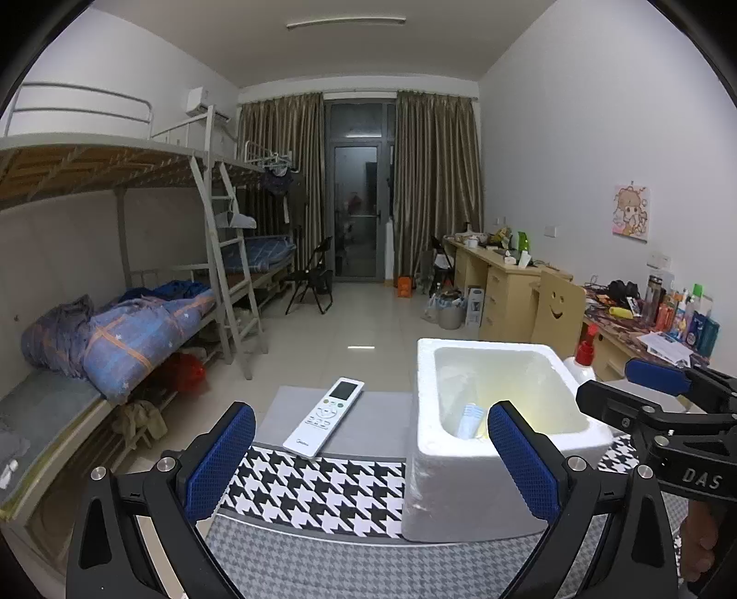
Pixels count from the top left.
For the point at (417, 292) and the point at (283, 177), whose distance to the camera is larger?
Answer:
The point at (417, 292)
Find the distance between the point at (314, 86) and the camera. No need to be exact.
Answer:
9 ft
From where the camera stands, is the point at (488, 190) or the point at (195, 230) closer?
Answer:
The point at (195, 230)
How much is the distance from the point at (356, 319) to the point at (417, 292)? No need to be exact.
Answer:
4 ft
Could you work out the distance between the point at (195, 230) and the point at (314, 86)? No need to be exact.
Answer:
8 ft
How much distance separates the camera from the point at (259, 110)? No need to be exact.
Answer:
10 ft
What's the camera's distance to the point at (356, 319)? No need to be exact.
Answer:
9 ft
